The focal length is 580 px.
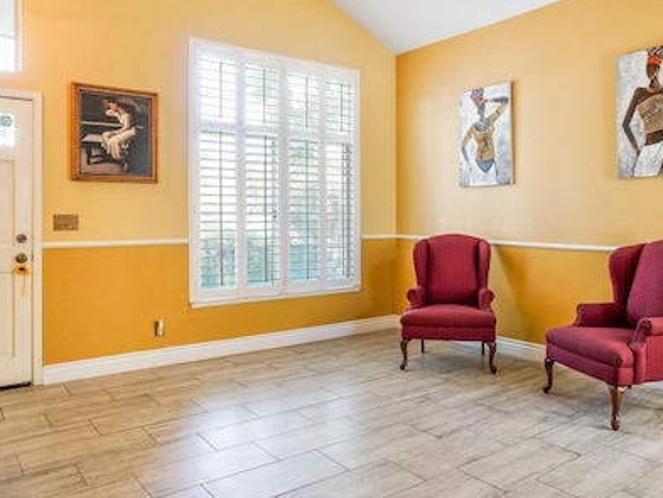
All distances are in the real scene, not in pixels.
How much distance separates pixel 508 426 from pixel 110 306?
3.16 m

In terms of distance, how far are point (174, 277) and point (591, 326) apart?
10.9 feet

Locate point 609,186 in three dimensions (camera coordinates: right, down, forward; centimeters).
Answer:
(212, -48, 428)

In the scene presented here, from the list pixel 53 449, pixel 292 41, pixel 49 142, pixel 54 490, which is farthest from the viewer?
pixel 292 41

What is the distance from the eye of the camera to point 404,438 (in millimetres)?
3195

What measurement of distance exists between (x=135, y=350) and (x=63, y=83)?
2.09 m

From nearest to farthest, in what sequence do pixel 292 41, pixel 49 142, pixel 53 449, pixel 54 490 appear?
pixel 54 490 → pixel 53 449 → pixel 49 142 → pixel 292 41

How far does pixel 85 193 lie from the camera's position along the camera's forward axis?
15.2ft

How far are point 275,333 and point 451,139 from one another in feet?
8.32

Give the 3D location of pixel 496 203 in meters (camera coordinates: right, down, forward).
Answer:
(1.51, -0.41, 5.19)

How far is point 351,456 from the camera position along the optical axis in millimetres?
2970

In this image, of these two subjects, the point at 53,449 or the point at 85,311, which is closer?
the point at 53,449

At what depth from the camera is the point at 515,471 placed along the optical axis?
2.71 metres

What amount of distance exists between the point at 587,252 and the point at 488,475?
7.89ft

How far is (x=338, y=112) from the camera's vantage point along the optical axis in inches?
234

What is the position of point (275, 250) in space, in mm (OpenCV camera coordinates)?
(-509, 20, 5540)

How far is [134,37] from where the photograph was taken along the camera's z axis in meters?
4.79

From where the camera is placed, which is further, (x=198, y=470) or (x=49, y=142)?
(x=49, y=142)

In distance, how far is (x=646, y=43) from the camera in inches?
159

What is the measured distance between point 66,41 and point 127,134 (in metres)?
0.75

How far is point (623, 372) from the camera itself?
3.22 metres

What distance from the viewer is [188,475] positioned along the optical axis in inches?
111

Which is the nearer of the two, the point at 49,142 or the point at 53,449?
the point at 53,449
